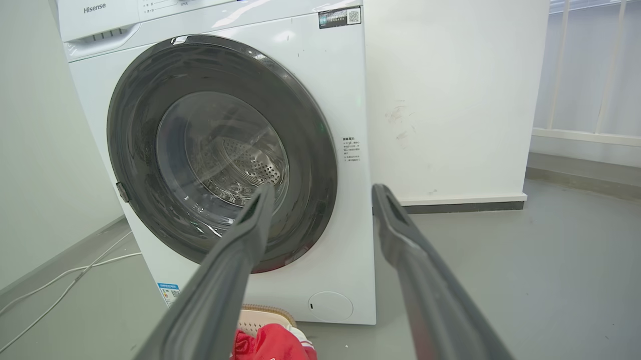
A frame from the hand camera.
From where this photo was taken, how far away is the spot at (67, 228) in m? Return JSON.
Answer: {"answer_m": 1.06}
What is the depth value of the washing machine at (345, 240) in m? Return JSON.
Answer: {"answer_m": 0.53}
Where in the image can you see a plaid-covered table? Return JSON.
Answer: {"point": null}
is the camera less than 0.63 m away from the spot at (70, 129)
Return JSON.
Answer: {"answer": false}
